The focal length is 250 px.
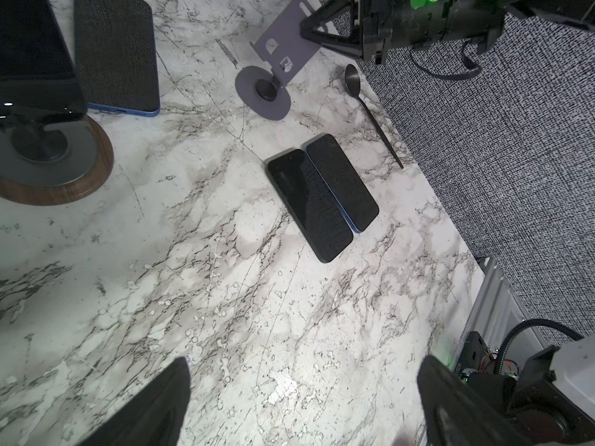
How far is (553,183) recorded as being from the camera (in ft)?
1.456

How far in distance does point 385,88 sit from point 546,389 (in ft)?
1.849

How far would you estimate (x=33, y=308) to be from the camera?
0.621ft

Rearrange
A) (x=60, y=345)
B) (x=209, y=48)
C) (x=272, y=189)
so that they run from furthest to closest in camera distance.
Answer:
(x=209, y=48) → (x=272, y=189) → (x=60, y=345)

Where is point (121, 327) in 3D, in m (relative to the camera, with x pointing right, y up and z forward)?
(-0.147, -0.082, 0.210)

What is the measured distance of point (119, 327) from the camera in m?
0.209

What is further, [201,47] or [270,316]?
[201,47]

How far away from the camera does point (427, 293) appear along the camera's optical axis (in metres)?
0.411

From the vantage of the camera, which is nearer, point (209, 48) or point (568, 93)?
point (209, 48)

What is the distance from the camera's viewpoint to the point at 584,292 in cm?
47.5

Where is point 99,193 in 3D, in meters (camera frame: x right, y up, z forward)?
(-0.181, 0.025, 0.233)

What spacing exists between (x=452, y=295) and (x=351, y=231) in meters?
0.243

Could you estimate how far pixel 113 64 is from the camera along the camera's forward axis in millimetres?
271

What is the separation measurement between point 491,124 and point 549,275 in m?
0.320

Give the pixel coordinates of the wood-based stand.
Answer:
(36, 165)

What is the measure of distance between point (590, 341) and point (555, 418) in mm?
88

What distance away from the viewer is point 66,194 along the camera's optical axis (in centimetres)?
21.6

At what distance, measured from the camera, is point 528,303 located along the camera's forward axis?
1.808ft
